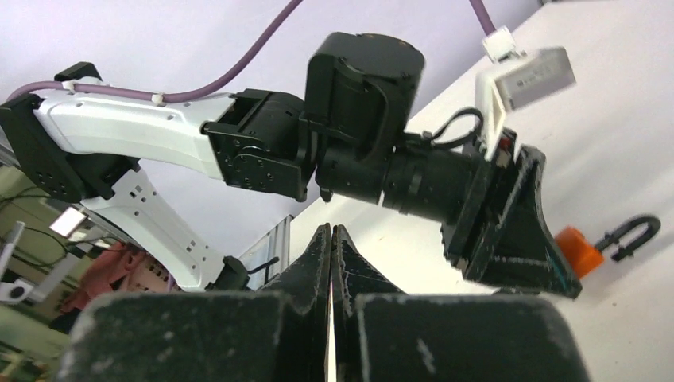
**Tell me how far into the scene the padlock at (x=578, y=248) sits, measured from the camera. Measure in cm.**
about 25.2 centimeters

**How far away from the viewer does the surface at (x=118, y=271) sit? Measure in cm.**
about 82.6 centimeters

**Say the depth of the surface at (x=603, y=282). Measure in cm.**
about 27.6 centimeters

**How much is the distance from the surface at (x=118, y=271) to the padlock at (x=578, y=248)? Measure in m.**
about 0.921 meters

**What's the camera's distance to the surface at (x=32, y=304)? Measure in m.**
about 0.819 meters

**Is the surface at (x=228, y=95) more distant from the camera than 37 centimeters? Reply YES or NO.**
NO

